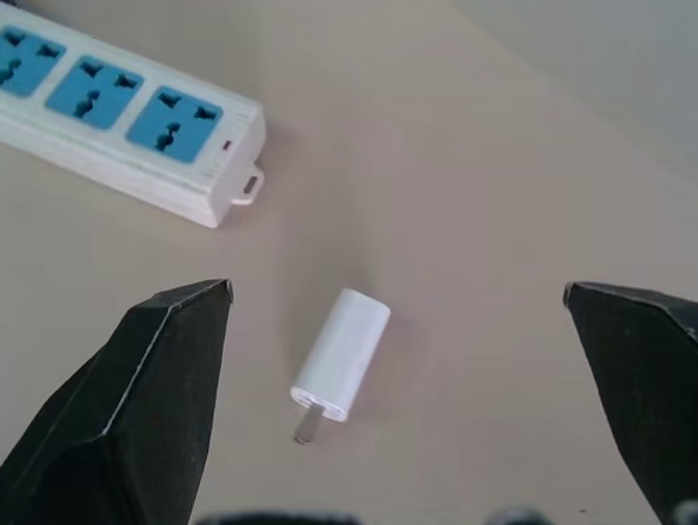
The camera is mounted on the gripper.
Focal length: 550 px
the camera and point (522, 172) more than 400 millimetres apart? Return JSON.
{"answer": false}
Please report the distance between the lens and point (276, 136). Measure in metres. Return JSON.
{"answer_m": 0.290}
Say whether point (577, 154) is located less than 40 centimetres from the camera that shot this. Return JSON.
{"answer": true}
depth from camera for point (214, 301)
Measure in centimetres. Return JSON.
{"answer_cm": 9.6}
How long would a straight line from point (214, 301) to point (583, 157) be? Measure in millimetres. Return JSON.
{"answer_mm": 280}
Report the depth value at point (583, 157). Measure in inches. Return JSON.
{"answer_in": 12.4}
